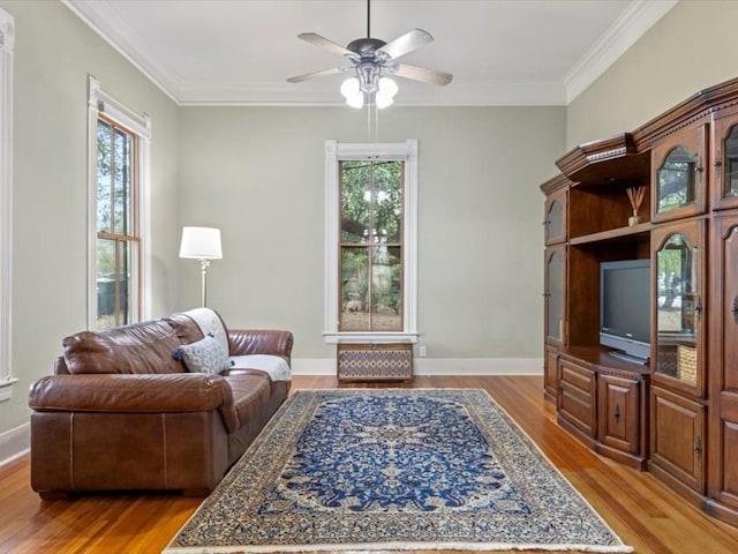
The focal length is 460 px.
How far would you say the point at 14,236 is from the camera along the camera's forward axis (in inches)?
122

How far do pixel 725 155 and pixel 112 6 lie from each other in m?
4.64

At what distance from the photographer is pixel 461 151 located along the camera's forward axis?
226 inches

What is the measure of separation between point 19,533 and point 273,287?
3.79 m

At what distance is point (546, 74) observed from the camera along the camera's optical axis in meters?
5.38

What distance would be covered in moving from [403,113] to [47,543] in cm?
521

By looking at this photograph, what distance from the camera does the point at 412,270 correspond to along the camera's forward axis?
574cm

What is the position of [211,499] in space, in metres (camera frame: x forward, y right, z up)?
(2.44, -0.83, -1.17)

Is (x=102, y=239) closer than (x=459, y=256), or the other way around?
(x=102, y=239)

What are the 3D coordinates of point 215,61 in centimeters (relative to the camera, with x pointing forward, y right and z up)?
(505, -168, 235)

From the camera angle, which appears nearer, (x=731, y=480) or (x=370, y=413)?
(x=731, y=480)

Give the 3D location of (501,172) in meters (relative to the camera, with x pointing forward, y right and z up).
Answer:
(5.75, 1.64, 1.30)

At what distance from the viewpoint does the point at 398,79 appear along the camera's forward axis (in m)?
5.40

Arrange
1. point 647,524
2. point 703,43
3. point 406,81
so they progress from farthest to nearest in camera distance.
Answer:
point 406,81, point 703,43, point 647,524

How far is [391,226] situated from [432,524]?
4.08 metres

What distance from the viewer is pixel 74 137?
12.3ft

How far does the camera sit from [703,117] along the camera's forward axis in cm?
241

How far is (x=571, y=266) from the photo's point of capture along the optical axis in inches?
161

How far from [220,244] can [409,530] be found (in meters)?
4.12

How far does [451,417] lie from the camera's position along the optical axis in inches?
153

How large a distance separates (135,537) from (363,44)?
3135 mm

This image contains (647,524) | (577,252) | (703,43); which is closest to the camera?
(647,524)

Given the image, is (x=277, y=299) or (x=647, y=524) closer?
(x=647, y=524)
